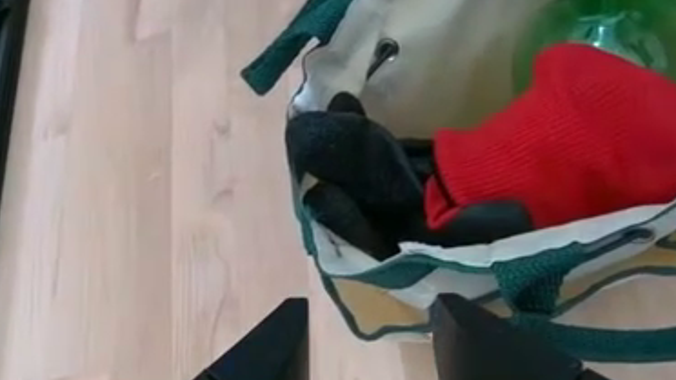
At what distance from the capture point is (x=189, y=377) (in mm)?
345

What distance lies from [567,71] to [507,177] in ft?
0.142

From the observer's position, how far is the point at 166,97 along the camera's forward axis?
444 mm

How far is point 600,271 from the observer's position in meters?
0.193

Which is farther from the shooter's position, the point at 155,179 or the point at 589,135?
the point at 155,179

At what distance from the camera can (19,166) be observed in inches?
18.32

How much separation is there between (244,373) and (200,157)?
351 mm

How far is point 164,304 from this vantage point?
370mm

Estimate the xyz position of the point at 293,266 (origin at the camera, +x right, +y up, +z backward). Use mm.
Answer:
(-27, -46, -353)

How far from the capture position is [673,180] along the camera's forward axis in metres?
0.194

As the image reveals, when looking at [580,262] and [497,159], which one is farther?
[497,159]

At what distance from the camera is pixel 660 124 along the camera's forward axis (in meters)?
0.197

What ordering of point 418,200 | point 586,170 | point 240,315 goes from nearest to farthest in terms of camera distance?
point 586,170 < point 418,200 < point 240,315

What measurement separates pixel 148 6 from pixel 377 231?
1.200 feet

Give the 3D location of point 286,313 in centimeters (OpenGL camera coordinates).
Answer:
(-0.9, -2.0, -9.5)

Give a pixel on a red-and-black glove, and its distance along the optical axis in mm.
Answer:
(553,144), 202 mm

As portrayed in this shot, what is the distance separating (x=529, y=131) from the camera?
207 millimetres

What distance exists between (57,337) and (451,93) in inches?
11.91
